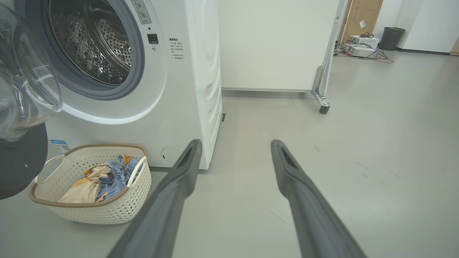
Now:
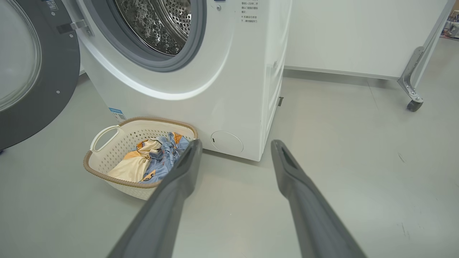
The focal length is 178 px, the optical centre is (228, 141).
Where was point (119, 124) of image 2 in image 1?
[65, 154]
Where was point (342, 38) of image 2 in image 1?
[264, 63]
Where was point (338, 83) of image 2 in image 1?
[268, 98]
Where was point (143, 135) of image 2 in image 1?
[91, 162]
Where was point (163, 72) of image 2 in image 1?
[108, 100]
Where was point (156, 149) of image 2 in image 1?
[106, 174]
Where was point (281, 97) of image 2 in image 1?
[223, 114]
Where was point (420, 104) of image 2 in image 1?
[327, 107]
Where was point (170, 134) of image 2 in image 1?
[119, 157]
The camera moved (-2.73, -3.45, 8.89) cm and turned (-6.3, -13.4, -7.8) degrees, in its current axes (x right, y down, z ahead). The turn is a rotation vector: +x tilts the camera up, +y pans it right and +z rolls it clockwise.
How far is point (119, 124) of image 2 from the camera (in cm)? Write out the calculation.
Same point in image 1: (65, 154)
Lens distortion: too large to triangulate
Depth by eye: about 56.4 cm
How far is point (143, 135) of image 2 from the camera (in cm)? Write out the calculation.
Same point in image 1: (91, 162)
Lens distortion: small
With the camera's turn undone = (91, 162) rotated by (6.3, 13.4, 7.8) degrees = (148, 127)
Disparity in y = 127 - 135 = -8 px, too small to triangulate
Depth by eye: about 62.1 cm
